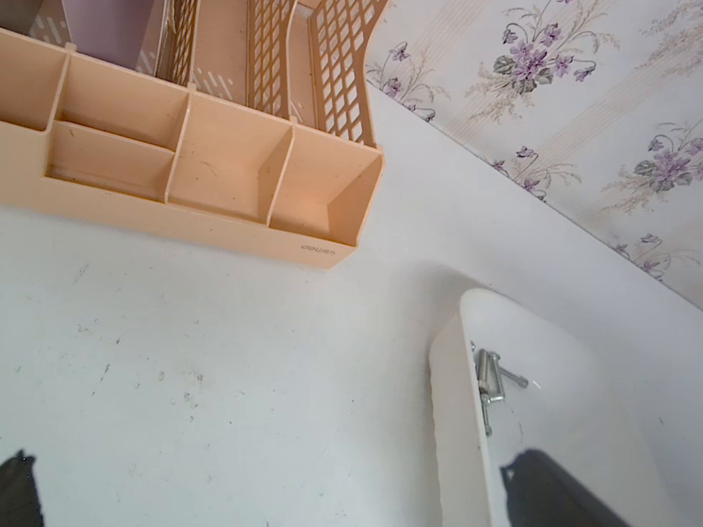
**How much distance separates the camera from point (631, 10)? A rough figure will do. Write numbers in words.**
twenty-one inches

**is the camera less than 20 inches away from the peach file organiser at (120, 217)
Yes or no?**
yes

**Tell me which of point (80, 145) and point (214, 138) sits nearer to the lens.**
point (80, 145)

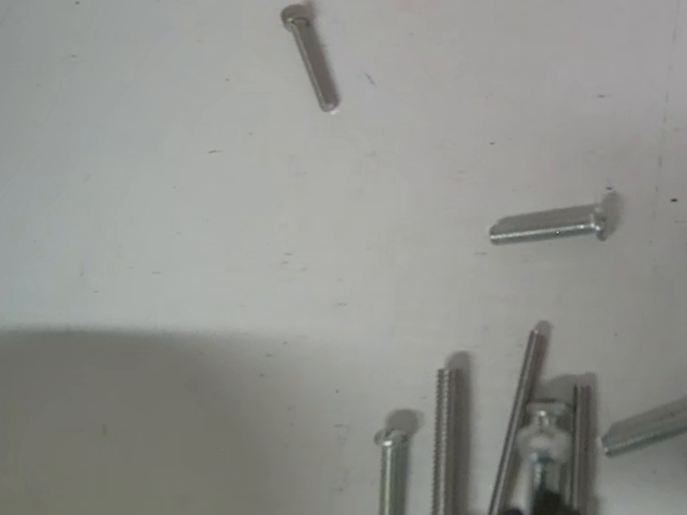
**How much distance separates the camera from the loose screws at (445, 481)? A rough figure will do. Write numbers in words.**
seven inches

**is the camera less than 6 inches away from point (20, 54)
Yes or no?**
no

**Tell me which of point (178, 58) and point (512, 203) sits nearer to the lens.**
point (512, 203)

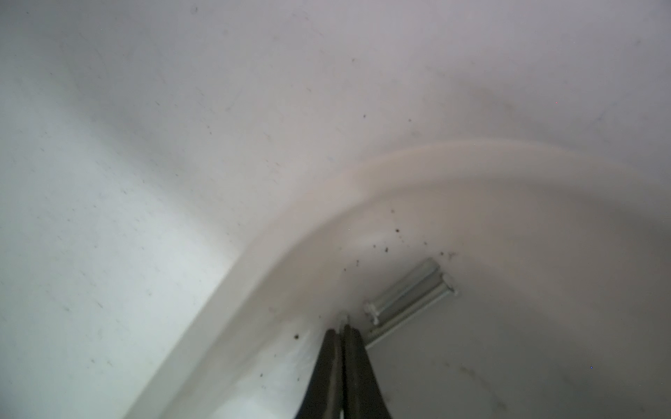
**How much distance separates the camera from point (161, 348)? A rough figure will do. Write numbers in words.**
four inches

**is the camera less than 7 inches away from point (589, 82)
Yes or no?**
yes

